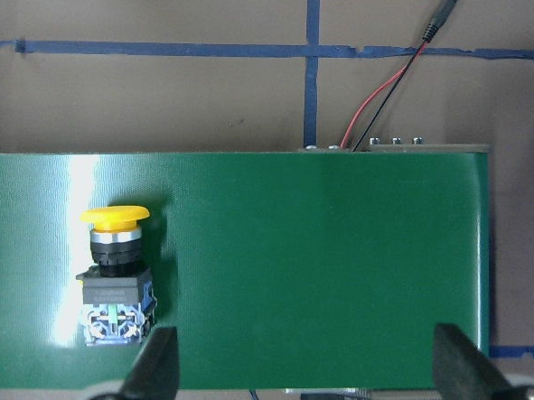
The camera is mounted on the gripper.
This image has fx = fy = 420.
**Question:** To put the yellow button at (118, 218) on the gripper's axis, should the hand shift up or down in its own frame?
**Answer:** up

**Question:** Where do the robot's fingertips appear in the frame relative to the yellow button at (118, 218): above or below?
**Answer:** below

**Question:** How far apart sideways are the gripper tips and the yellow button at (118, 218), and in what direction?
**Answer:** 103 mm to the left

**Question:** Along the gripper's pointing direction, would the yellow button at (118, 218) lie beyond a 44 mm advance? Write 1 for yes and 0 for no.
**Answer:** 1

